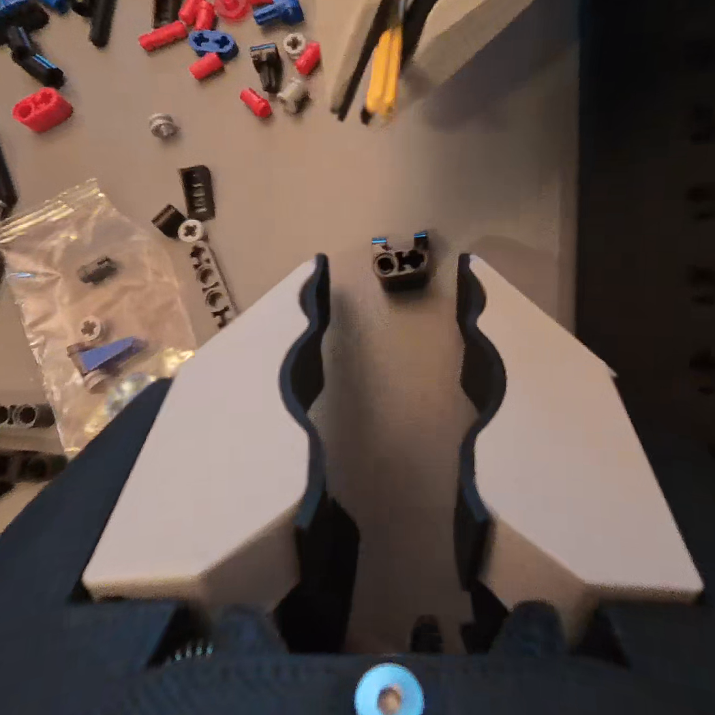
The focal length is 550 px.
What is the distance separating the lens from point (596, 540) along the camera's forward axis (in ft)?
0.219

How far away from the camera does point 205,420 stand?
8.7 cm

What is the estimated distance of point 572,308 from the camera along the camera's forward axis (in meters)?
0.150

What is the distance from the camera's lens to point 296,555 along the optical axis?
74mm

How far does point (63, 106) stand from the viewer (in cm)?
17.9

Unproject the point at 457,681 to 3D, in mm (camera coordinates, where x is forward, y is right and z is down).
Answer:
(52, 10, 29)

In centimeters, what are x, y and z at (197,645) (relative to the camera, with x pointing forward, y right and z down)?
(6.9, -1.8, 3.4)

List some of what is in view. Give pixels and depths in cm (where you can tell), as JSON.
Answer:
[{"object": "yellow axle", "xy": [384, 73], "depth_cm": 8.9}, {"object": "grey table", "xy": [483, 162], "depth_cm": 16.0}, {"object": "clear bag", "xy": [94, 304]}]

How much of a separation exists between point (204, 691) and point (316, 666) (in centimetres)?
1.0

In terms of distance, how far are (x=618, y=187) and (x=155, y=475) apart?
0.417ft

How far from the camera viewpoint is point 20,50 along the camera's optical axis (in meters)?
0.182

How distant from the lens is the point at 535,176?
0.156 meters

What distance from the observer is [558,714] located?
1.95 inches
